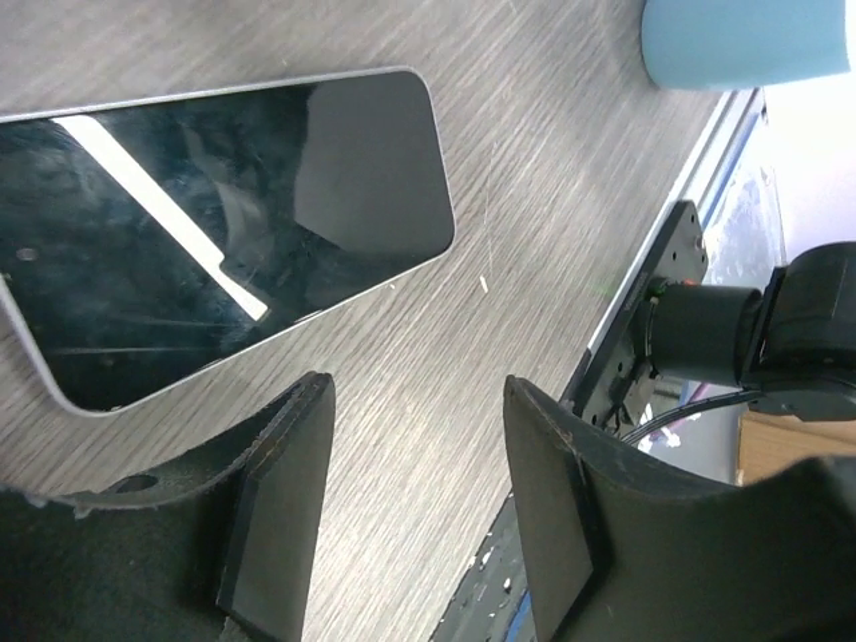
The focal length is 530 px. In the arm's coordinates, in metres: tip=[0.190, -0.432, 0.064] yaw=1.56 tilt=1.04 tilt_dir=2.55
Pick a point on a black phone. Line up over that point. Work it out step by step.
Black phone: pixel (177, 228)
Where the gripper would land: (323, 368)
Gap right in the picture ≈ -0.051 m
Gap up in the picture ≈ 0.043 m
Picture right, in the arm's axes = (cos(yaw), sin(yaw)) = (cos(1.56), sin(1.56)) = (0.011, 1.000)
Picture up, in the arm's axes = (-sin(yaw), cos(yaw)) = (-1.000, 0.011)
Move = gap right × picture right + gap up × picture up = -0.051 × (0.011, 1.000) + 0.043 × (-1.000, 0.011) = (-0.044, -0.051) m
Target = tip + move = (0.190, -0.432) + (-0.044, -0.051) = (0.146, -0.483) m
Length of the move = √((-0.044)² + (-0.051)²) = 0.067 m
Lined up to begin with (within 0.02 m)? 0.067 ≥ 0.02, so no
